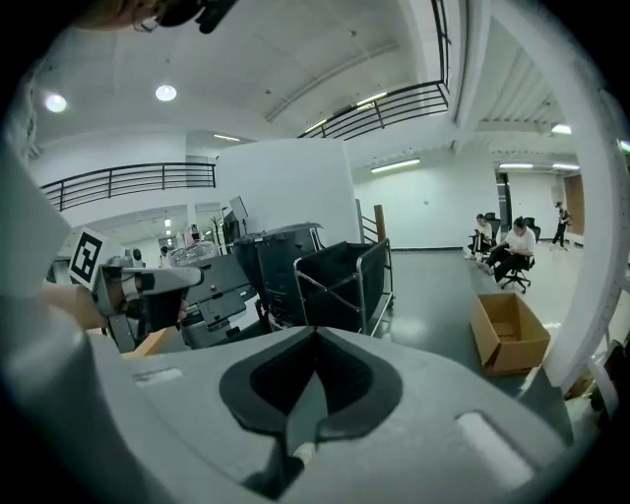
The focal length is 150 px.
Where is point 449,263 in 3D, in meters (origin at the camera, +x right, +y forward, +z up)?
(2.606, 2.322, -0.194)

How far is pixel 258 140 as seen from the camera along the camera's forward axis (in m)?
4.581

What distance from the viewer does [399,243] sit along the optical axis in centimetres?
384.1

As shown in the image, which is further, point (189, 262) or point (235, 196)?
point (235, 196)

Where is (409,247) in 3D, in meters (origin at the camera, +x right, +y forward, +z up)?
(2.560, 3.695, 0.161)

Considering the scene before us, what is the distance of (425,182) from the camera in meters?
3.042

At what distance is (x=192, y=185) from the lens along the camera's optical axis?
329.4 centimetres

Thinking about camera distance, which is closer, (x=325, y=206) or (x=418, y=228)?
(x=325, y=206)

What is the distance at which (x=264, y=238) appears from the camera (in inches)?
47.87

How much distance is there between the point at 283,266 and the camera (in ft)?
4.054

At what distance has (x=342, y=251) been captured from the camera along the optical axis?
1.581 m

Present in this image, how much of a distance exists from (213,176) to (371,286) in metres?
5.071

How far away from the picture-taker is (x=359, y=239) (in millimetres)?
1717

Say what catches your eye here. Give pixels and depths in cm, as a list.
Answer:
- black cart (340,280): 88.7 cm

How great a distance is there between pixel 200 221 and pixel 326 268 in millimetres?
4359

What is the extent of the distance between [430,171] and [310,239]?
150.48 inches

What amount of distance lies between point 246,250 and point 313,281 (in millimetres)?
1105

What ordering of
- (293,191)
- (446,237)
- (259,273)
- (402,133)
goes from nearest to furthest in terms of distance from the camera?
(259,273) < (293,191) < (402,133) < (446,237)
